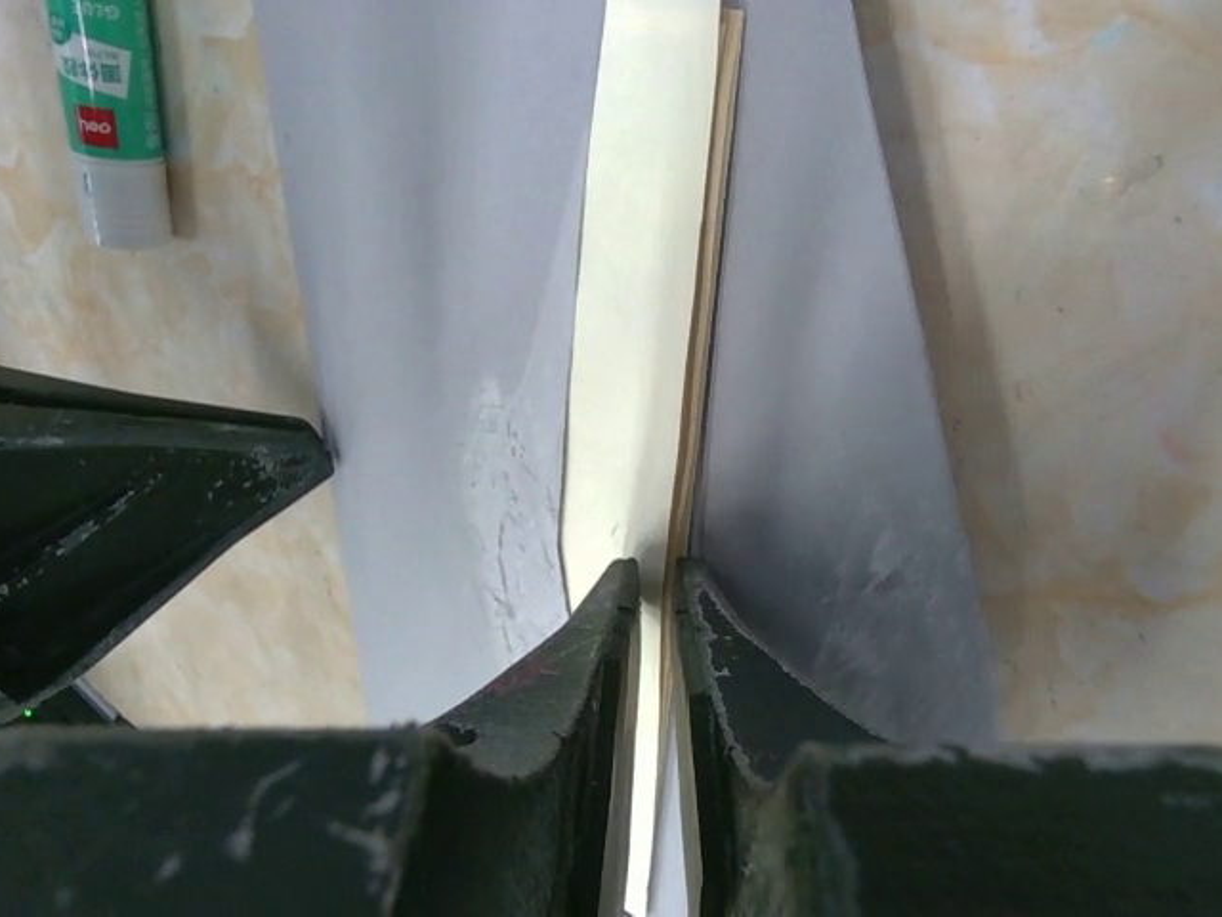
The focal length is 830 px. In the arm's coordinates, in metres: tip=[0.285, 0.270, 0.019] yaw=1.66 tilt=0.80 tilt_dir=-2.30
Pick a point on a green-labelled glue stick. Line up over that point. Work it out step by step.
Green-labelled glue stick: at (134, 186)
Where the gripper would land: (673, 567)
Error right in the picture ≈ -0.152 m
Error up in the picture ≈ 0.068 m
Picture right, in the arm's axes = (cos(yaw), sin(yaw)) = (cos(1.66), sin(1.66)) = (-0.089, 0.996)
Picture up, in the arm's axes = (-sin(yaw), cos(yaw)) = (-0.996, -0.089)
Move = error right × picture right + error up × picture up = -0.152 × (-0.089, 0.996) + 0.068 × (-0.996, -0.089) = (-0.054, -0.157) m
New position = tip + move = (0.285, 0.270) + (-0.054, -0.157) = (0.231, 0.113) m
Distance to move = √((-0.054)² + (-0.157)²) = 0.166 m
Lined up to begin with (within 0.02 m)? 0.166 ≥ 0.02, so no
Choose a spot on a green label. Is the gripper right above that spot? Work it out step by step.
Green label: at (128, 96)
Where the gripper would land: (673, 567)
Error right in the picture ≈ -0.146 m
Error up in the picture ≈ 0.087 m
Picture right, in the arm's axes = (cos(yaw), sin(yaw)) = (cos(1.66), sin(1.66)) = (-0.089, 0.996)
Picture up, in the arm's axes = (-sin(yaw), cos(yaw)) = (-0.996, -0.089)
Move = error right × picture right + error up × picture up = -0.146 × (-0.089, 0.996) + 0.087 × (-0.996, -0.089) = (-0.074, -0.153) m
New position = tip + move = (0.285, 0.270) + (-0.074, -0.153) = (0.211, 0.117) m
Distance to move = √((-0.074)² + (-0.153)²) = 0.170 m
Lined up (within 0.02 m)? 0.170 ≥ 0.02, so no
